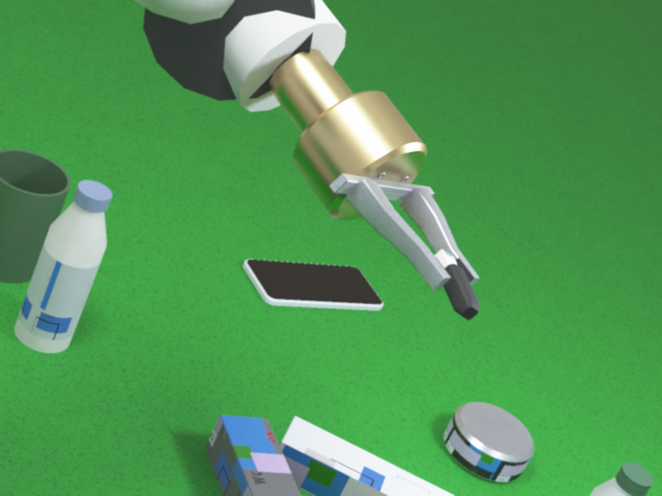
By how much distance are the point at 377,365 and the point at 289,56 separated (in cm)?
61.6

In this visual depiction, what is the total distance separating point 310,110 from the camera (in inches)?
34.15

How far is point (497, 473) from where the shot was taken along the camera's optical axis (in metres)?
1.338

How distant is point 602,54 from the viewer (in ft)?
8.778

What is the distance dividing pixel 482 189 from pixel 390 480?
769mm

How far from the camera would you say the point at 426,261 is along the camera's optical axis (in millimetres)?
820

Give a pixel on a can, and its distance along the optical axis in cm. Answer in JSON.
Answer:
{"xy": [488, 442], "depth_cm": 133.8}

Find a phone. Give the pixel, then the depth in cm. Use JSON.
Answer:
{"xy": [312, 285], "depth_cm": 150.9}

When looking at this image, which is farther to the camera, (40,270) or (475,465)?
(475,465)

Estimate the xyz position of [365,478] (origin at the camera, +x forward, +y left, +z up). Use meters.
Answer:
(1.211, -0.030, -0.199)

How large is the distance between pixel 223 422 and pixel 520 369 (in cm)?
46.6

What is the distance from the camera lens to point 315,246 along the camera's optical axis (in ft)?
5.255

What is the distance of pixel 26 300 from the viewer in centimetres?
123.5

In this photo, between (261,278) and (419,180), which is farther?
(419,180)

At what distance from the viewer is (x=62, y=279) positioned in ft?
3.955

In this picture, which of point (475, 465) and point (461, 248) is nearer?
point (475, 465)

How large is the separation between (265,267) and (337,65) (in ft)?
2.182

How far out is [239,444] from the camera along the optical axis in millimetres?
1178

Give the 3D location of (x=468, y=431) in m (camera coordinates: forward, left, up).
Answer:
(1.341, -0.131, -0.175)
